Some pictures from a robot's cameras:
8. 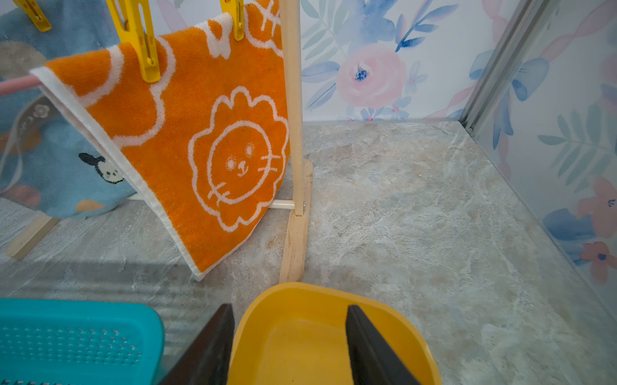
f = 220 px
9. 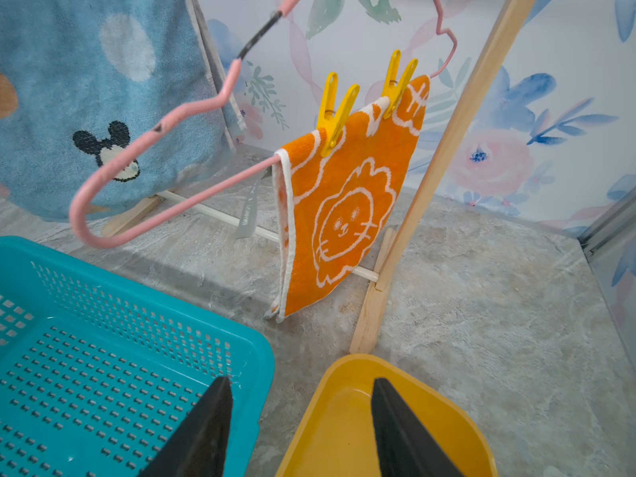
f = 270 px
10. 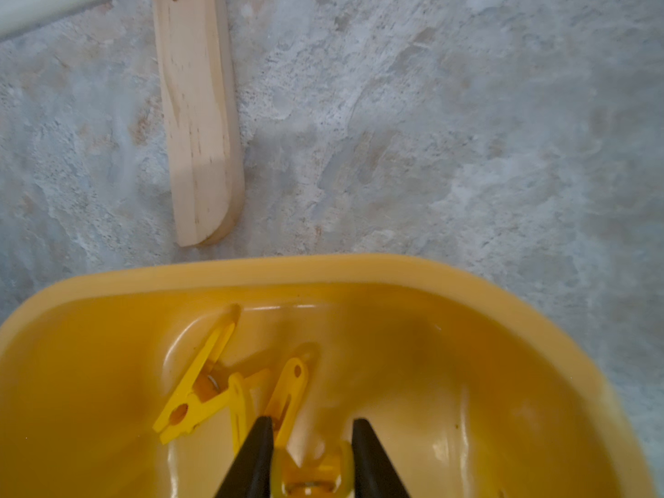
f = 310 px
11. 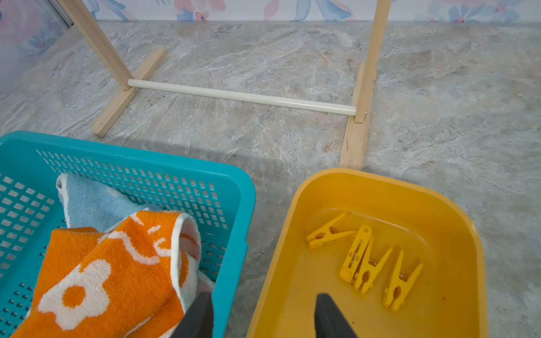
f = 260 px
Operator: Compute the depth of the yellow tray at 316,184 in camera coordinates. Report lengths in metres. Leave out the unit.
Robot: 0.283
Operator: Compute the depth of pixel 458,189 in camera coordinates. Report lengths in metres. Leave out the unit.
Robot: 0.311
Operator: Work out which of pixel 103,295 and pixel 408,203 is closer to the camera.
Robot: pixel 103,295
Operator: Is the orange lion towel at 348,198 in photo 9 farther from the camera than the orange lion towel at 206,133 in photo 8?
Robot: yes
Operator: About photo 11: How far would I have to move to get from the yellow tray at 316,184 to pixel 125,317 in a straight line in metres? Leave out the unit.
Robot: 0.209
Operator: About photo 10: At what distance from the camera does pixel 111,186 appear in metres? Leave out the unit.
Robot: 0.154
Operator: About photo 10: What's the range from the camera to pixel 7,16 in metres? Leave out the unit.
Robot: 0.156
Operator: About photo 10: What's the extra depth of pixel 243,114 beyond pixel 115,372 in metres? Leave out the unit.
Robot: 0.022
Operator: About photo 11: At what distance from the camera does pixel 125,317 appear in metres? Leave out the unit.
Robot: 0.219
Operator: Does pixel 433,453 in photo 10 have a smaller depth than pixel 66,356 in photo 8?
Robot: yes
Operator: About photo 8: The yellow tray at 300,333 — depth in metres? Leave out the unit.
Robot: 0.241
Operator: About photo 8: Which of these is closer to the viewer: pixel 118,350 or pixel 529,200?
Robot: pixel 118,350
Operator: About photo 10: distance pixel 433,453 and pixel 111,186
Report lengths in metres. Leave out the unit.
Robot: 0.188
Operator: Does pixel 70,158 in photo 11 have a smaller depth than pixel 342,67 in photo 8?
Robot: yes
